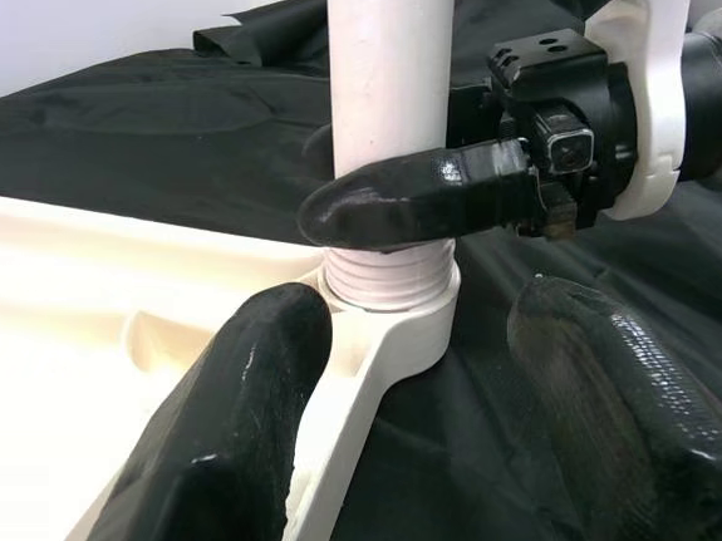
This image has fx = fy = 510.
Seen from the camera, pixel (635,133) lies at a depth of 14.6 centimeters.
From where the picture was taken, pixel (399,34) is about 14.3 centimeters away.
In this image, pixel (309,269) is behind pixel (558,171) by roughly 6.6 centimeters.
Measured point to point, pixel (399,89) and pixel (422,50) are 1.2 centimeters apart.
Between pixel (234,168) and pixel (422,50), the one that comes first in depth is pixel (422,50).
